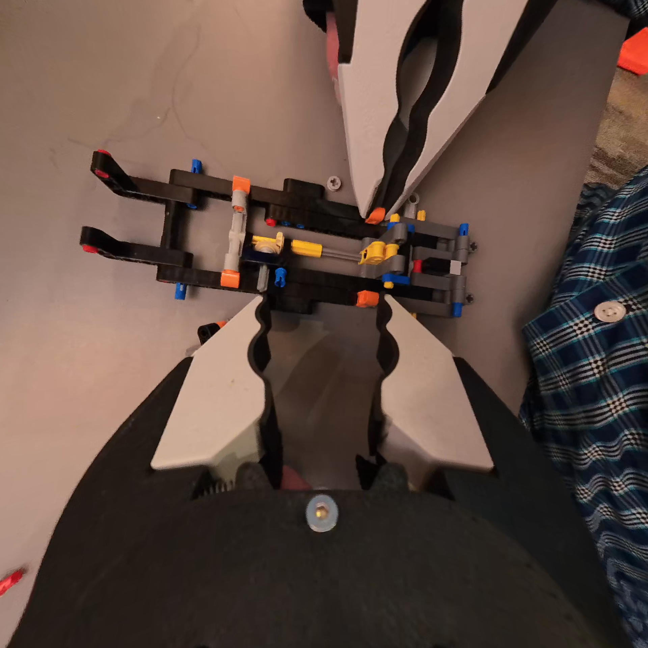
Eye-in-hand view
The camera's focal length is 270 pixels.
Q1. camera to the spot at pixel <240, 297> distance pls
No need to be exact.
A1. The spot at pixel <240, 297> sits about 15 cm away.

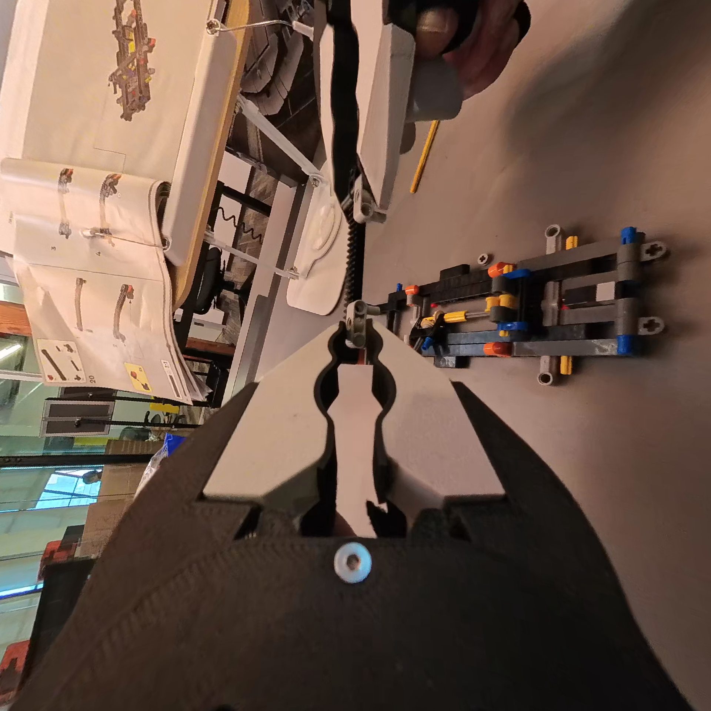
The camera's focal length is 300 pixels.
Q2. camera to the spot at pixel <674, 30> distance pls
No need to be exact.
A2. The spot at pixel <674, 30> sits about 14 cm away.

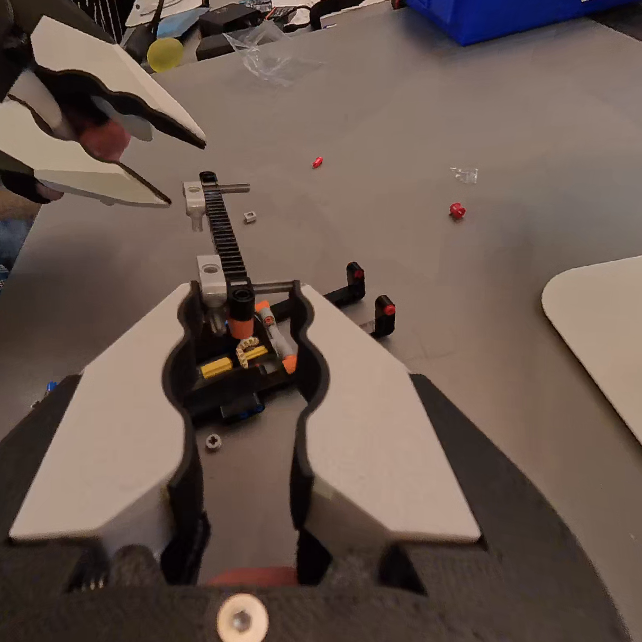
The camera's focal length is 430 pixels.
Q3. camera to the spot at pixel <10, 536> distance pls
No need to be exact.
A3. The spot at pixel <10, 536> sits about 5 cm away.

